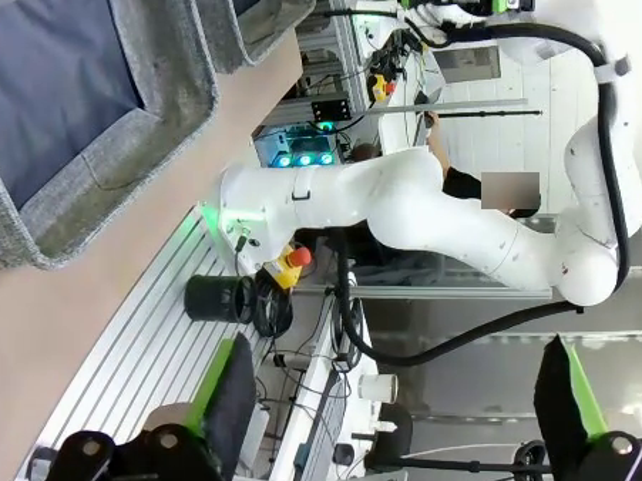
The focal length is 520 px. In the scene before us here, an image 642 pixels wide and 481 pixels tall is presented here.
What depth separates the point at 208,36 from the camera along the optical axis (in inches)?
22.28

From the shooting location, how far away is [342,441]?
1.256 meters

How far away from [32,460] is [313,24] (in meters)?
1.692

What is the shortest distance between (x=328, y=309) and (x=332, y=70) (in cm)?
104.9

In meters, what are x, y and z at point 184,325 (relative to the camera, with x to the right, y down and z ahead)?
(-0.234, 0.144, 0.857)

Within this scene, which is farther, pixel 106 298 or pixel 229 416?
pixel 106 298

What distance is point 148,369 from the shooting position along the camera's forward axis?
0.760 meters

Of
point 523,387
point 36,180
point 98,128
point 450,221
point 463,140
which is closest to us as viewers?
point 36,180

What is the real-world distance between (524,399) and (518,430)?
0.691ft

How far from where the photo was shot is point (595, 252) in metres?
0.728

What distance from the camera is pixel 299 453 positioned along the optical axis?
1.054 metres

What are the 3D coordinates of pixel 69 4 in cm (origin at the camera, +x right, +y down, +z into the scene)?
(-23.8, -21.3, 40.6)

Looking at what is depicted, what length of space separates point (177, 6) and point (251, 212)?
48.7 centimetres

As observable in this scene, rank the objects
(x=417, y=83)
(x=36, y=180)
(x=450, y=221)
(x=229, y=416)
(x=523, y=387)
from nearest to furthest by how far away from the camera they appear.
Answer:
(x=229, y=416)
(x=36, y=180)
(x=450, y=221)
(x=417, y=83)
(x=523, y=387)

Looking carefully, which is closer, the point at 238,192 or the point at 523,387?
the point at 238,192

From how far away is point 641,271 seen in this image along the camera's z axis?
327.6cm

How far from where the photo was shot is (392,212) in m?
0.792

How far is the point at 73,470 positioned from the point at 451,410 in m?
3.132

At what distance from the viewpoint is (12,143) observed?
365mm

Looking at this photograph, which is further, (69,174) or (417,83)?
(417,83)

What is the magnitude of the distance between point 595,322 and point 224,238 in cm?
300.5

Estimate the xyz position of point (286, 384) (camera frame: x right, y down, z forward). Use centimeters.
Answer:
(-7.9, 32.2, 112.6)

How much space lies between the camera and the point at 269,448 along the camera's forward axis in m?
1.031
